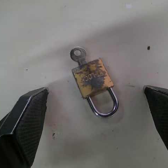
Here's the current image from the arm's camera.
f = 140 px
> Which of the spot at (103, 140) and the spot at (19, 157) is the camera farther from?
The spot at (103, 140) is farther.
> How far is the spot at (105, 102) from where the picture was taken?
I'd estimate 0.102 m.
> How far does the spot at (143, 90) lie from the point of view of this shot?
It's roughly 0.104 m from the lens.
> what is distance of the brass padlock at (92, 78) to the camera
About 0.100 m from the camera.
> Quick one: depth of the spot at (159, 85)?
That's 0.106 m.
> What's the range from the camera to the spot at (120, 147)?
It's about 0.092 m away.
